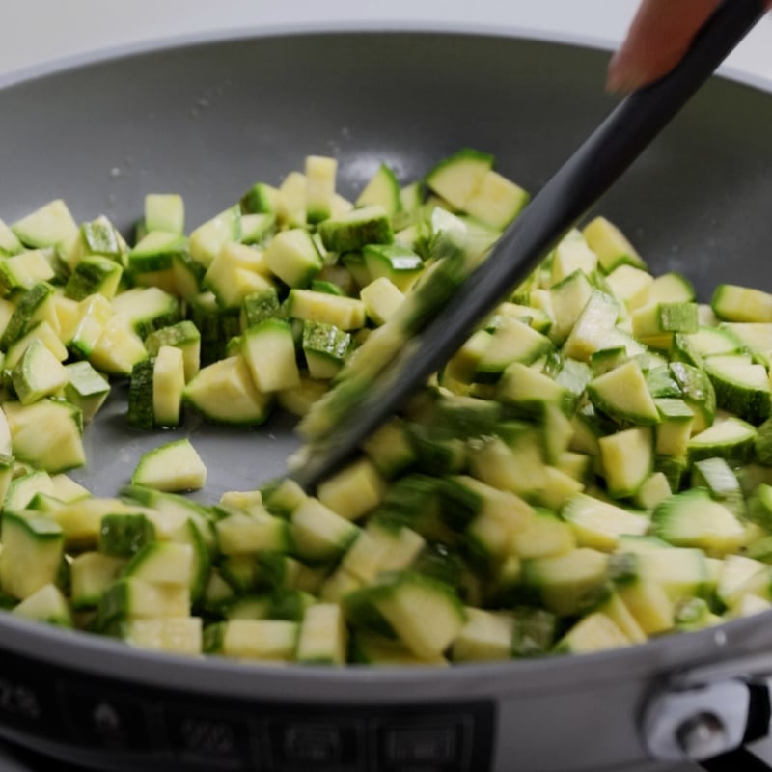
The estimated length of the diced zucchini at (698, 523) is 3 cm.
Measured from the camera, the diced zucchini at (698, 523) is 47 cm away.
